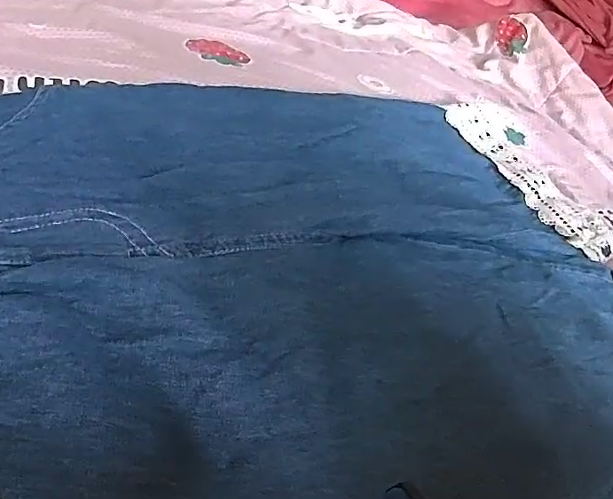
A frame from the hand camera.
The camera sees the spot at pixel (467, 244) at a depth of 31.7cm.
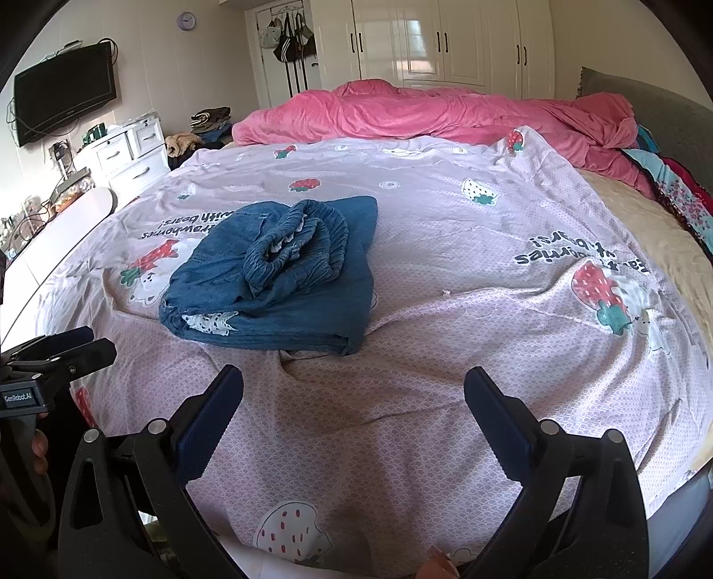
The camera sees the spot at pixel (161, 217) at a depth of 44.2cm.
